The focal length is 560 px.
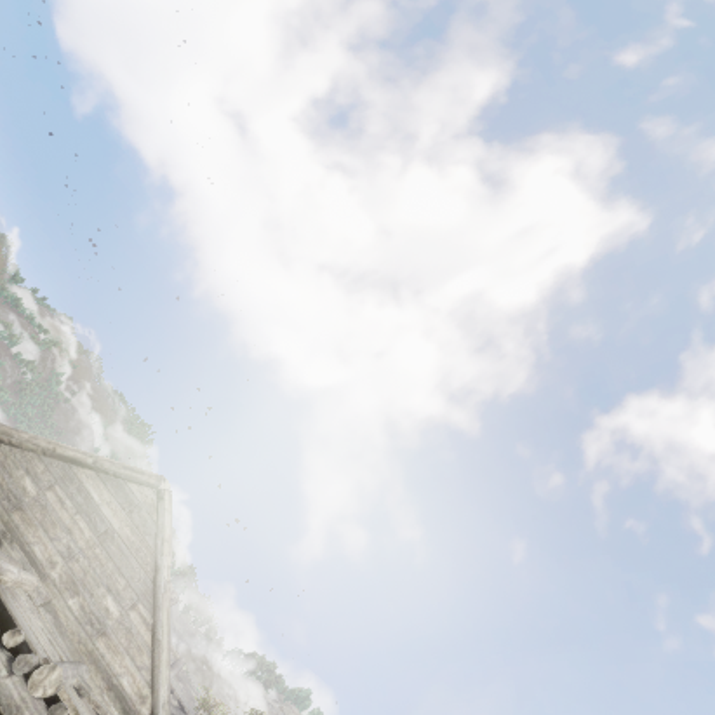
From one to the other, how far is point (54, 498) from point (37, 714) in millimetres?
4670

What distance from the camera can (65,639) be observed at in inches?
375

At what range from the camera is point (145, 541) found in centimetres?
1112

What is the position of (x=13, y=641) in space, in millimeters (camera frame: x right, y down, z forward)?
(-4954, 4061, 7552)

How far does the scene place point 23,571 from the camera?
9003mm

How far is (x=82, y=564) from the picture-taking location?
10.4 m

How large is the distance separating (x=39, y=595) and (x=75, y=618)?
82 cm

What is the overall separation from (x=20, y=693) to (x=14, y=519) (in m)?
4.18

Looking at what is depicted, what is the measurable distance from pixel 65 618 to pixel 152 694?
212 cm

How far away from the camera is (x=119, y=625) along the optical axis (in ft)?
33.1

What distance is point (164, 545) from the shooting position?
11179 mm

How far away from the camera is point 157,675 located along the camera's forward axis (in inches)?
387

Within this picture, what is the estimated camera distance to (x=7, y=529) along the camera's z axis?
10.3 meters

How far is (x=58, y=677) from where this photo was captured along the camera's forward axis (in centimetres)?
745

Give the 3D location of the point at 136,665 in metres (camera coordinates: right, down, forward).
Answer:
(-4.10, 5.65, 9.83)

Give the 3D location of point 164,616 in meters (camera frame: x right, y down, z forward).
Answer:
(-3.79, 5.03, 10.43)

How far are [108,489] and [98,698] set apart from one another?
3.88 meters
